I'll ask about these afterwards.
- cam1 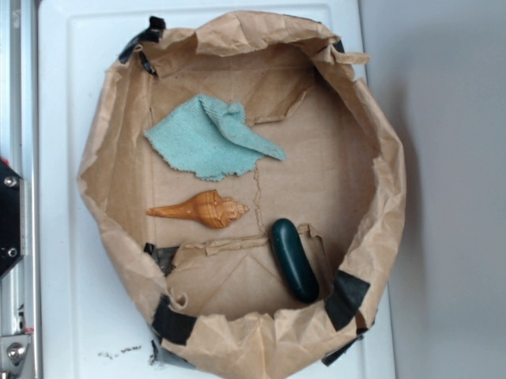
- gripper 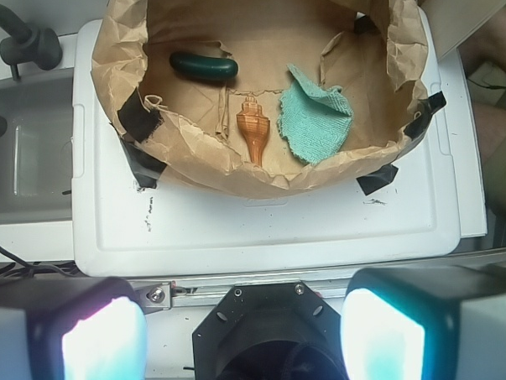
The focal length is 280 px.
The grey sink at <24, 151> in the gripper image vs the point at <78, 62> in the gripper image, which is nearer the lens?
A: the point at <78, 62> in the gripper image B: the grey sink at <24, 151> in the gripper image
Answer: A
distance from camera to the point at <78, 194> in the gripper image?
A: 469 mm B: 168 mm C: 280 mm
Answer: C
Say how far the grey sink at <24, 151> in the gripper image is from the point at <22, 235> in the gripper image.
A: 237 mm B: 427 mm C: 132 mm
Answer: C
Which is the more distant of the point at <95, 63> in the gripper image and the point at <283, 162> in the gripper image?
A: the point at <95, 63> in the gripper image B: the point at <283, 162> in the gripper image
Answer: B
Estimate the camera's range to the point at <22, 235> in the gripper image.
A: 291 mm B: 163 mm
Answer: A
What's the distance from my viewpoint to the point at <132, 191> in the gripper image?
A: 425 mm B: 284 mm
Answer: B
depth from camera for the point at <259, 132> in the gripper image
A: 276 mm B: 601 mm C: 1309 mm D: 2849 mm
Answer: A
